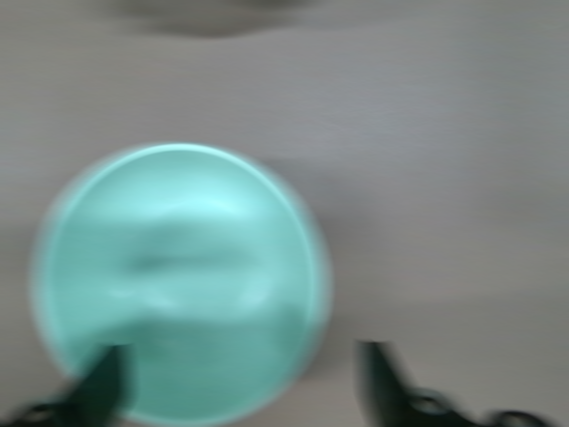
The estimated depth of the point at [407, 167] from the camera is 23.1cm.
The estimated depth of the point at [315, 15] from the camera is 22.5cm.
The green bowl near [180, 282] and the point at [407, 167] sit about 14.5cm from each other.
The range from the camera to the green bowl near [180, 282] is 22.7cm.
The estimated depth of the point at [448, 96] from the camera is 22.9cm.
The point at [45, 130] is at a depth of 22.5cm.
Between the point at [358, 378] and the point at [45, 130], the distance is 23.2cm.
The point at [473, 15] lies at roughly 22.7cm from the camera.
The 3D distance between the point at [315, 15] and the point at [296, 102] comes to 5.0cm.
